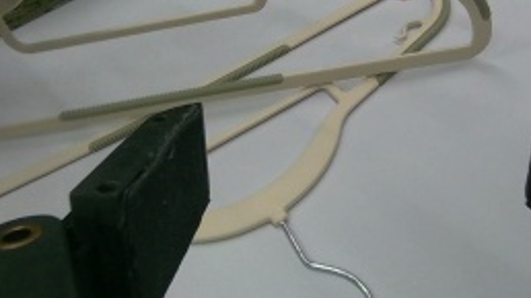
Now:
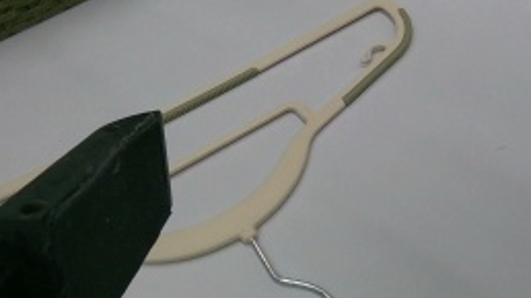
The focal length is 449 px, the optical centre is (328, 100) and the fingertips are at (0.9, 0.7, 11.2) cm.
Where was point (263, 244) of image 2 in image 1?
[294, 228]
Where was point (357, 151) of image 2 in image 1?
[390, 132]
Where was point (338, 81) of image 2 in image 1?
[372, 59]
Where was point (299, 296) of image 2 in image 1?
[330, 282]
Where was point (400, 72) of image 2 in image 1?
[436, 50]
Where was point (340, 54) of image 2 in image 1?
[374, 30]
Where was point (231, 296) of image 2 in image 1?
[262, 280]
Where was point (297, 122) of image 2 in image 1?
[329, 101]
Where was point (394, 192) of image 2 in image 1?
[428, 176]
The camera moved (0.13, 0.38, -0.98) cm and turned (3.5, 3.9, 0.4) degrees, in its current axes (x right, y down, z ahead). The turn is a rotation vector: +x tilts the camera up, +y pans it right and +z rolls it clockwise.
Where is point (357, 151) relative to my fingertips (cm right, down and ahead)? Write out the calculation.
Match in image 1: (390, 132)
Lens distortion: small
With the camera's turn undone = (390, 132) rotated by (-3.5, -3.9, -0.4) degrees = (360, 159)
Disparity in y = 159 - 151 = 8 px, too small to triangulate
Depth by eye ≈ 27.2 cm
Right of the camera = (x - centre x) * depth / focal length = (357 - 328) * 27.2 / 449 = 1.8 cm
Down from the camera = (y - centre y) * depth / focal length = (151 - 100) * 27.2 / 449 = 3.1 cm
From the fingertips = (right, down, depth) - fingertips = (1.8, 3.1, 27.2) - (0.9, 0.7, 11.2) = (0.9, 2.4, 16.0) cm
Between the fingers? no
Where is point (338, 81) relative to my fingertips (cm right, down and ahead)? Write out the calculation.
Match in image 1: (372, 59)
Lens distortion: small
With the camera's turn undone = (372, 59) rotated by (-3.5, -3.9, -0.4) degrees = (341, 86)
Disparity in y = 86 - 81 = 5 px, too small to triangulate
Depth by eye ≈ 32.3 cm
Right of the camera = (x - centre x) * depth / focal length = (338 - 328) * 32.3 / 449 = 0.7 cm
Down from the camera = (y - centre y) * depth / focal length = (81 - 100) * 32.3 / 449 = -1.4 cm
From the fingertips = (right, down, depth) - fingertips = (0.7, -1.4, 32.3) - (0.9, 0.7, 11.2) = (-0.2, -2.1, 21.1) cm
Between the fingers? no
